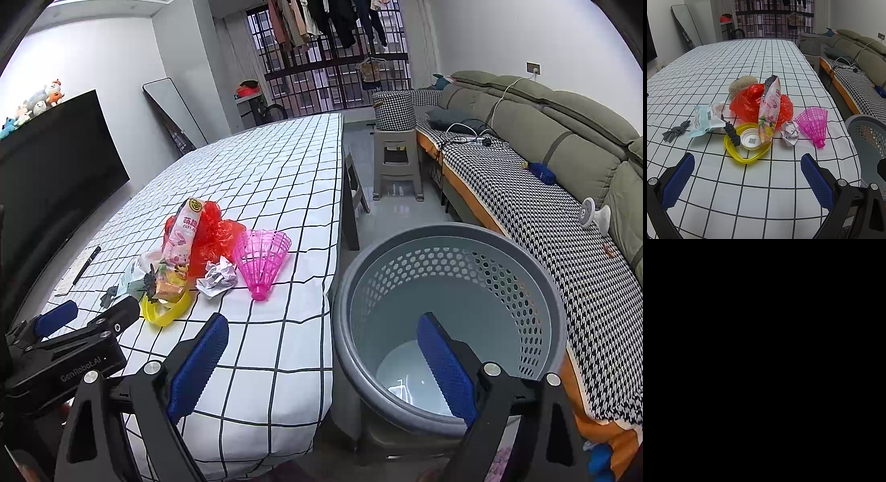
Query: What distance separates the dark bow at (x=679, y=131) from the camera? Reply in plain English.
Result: Looks like 9.1 in.
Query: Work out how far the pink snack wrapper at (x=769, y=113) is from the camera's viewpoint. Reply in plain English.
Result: It's about 8.0 in away.
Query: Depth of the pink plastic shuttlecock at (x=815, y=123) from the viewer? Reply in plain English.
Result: Approximately 9.2 in.
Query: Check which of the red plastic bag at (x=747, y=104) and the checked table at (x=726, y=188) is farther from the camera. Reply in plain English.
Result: The red plastic bag.
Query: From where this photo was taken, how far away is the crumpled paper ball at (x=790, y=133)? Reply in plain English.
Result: The crumpled paper ball at (x=790, y=133) sits about 8.5 in away.
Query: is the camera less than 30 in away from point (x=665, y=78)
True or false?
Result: true
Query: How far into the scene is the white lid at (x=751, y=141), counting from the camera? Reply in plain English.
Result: 8.9 in or so.
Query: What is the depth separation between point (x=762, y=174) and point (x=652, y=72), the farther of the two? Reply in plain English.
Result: About 37.3 in further away.
